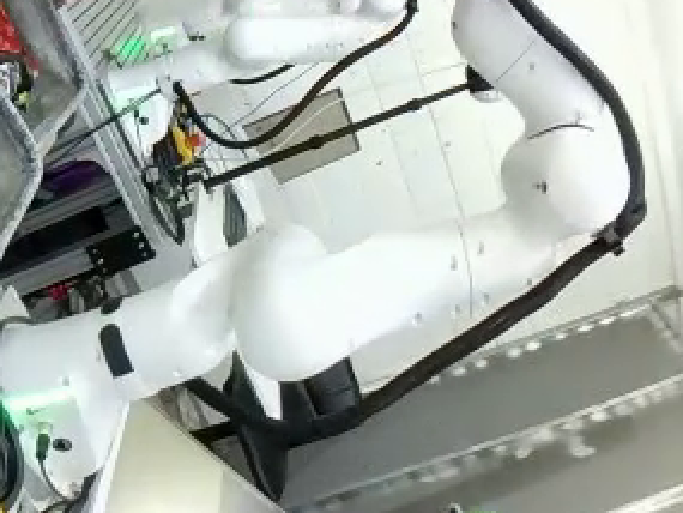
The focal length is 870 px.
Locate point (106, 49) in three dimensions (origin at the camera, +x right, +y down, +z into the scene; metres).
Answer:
(-0.573, -0.528, 2.072)

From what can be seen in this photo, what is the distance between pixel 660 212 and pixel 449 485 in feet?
5.186

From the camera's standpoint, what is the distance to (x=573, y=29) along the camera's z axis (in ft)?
11.293

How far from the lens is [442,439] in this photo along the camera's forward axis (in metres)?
3.961

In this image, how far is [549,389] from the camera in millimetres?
3990

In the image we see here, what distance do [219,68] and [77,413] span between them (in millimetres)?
1174

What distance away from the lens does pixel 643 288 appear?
13.388 feet

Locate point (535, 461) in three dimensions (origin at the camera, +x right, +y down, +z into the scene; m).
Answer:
(0.876, 0.878, 3.686)

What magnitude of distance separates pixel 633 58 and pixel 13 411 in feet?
10.667

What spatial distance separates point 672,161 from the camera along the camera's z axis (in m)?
3.715

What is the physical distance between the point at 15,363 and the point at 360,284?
15.30 inches

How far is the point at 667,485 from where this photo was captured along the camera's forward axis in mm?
3345

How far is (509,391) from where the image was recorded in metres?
4.050

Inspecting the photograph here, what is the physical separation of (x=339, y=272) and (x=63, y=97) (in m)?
0.337

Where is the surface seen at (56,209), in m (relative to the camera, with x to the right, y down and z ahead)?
(-0.722, -0.126, 2.121)

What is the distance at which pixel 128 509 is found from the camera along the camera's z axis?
1009 millimetres

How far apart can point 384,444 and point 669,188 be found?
5.885 feet

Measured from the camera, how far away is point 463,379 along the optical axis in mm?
4218
